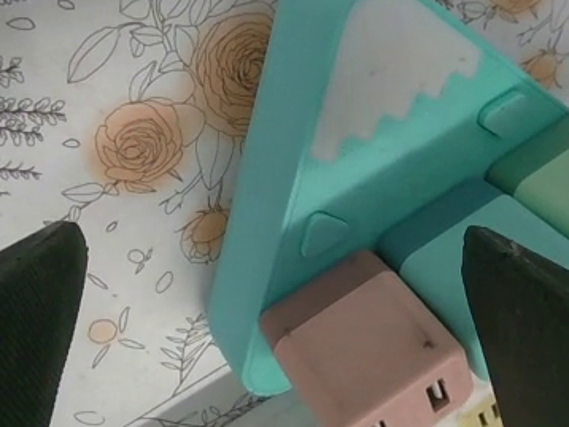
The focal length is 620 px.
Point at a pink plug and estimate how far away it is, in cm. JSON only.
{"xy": [375, 356], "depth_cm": 15.8}
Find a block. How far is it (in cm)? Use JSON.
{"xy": [359, 118], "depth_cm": 16.6}
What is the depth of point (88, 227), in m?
0.195
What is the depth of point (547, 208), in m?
0.172
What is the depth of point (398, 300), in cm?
16.7
